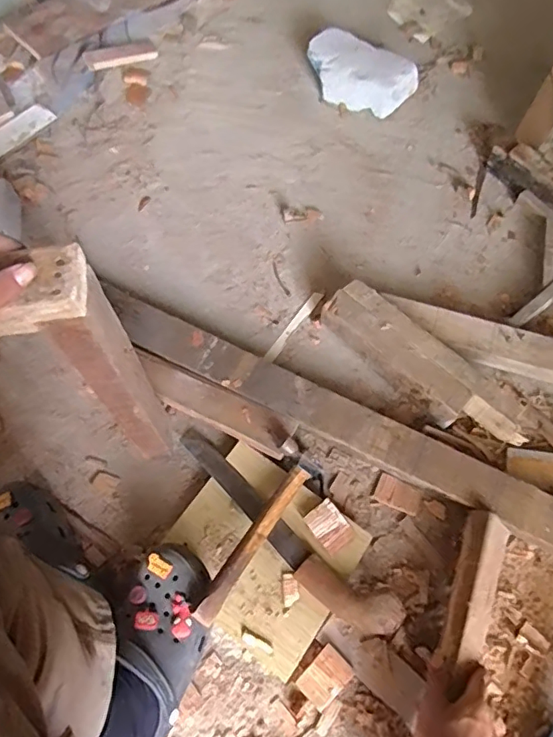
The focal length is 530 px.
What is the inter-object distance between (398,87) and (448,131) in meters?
0.13

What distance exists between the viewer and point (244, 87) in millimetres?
1090

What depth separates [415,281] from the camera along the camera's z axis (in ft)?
2.92

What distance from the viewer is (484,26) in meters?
1.14

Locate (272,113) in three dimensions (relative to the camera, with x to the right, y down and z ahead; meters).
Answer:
(-0.009, -0.512, 1.065)

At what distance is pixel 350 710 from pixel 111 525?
37.9cm

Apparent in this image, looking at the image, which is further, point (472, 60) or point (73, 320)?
point (472, 60)

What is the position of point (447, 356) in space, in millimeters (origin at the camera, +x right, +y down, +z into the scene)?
(244, -17, 758)

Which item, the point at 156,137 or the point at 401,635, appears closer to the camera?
the point at 401,635

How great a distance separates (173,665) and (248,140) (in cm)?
88.4

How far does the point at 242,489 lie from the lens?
72.5cm

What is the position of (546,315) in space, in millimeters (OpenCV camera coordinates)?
(441, -87, 867)

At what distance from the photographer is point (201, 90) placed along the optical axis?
1.08 m

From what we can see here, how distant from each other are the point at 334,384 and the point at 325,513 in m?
0.21

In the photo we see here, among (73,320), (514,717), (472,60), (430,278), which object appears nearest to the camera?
(73,320)

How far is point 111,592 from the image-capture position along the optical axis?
680mm

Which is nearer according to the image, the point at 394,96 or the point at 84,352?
the point at 84,352

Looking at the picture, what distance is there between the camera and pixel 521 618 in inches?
26.61

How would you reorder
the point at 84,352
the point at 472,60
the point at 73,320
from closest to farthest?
the point at 73,320, the point at 84,352, the point at 472,60

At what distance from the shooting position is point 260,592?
0.67 metres

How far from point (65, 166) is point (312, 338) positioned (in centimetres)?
56.7

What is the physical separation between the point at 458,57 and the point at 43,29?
2.782ft

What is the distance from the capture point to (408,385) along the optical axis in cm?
77.5
